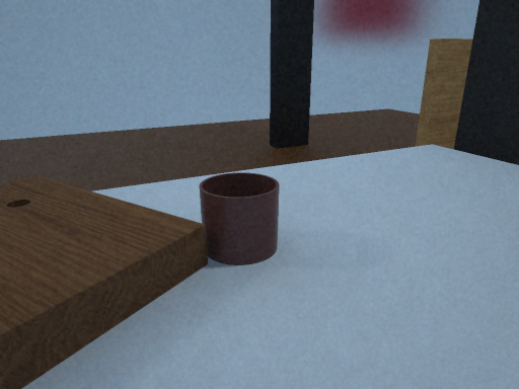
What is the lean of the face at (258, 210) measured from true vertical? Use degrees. 0°
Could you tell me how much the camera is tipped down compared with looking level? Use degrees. 20°
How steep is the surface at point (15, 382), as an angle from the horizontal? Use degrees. 90°
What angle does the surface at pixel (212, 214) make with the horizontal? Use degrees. 89°
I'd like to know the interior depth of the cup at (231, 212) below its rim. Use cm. 4.8cm
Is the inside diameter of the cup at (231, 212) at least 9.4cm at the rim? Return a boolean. false
